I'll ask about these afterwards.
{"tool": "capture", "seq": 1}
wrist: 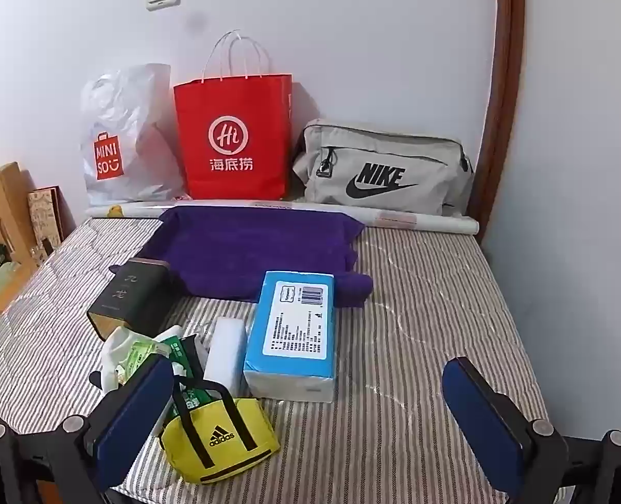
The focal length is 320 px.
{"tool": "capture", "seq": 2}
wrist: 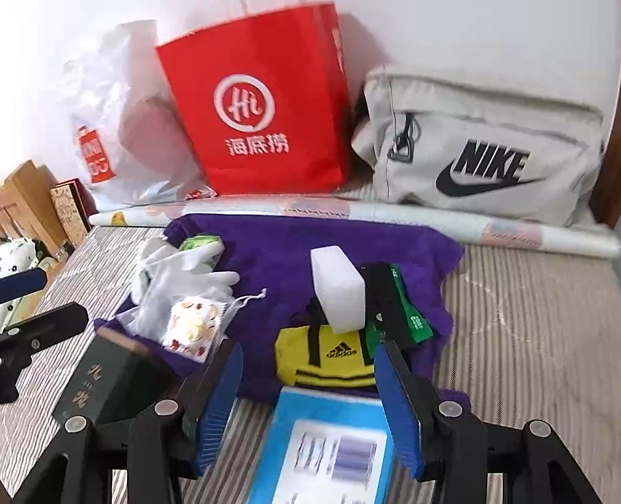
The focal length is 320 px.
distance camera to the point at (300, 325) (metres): 0.31
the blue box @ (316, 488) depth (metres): 0.16
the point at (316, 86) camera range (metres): 0.35
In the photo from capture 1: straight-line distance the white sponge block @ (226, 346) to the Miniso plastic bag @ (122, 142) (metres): 0.51
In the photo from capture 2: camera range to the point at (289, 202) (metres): 0.41
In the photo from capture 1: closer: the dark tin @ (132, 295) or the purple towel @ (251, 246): dark tin
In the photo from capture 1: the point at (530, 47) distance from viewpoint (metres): 0.46
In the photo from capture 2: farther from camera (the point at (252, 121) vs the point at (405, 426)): point at (252, 121)
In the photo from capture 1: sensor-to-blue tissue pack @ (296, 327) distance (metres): 0.33
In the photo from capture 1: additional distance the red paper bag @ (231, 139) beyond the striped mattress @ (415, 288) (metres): 0.13
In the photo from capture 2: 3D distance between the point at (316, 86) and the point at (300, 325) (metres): 0.28
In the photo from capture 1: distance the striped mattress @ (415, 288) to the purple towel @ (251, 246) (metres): 0.29
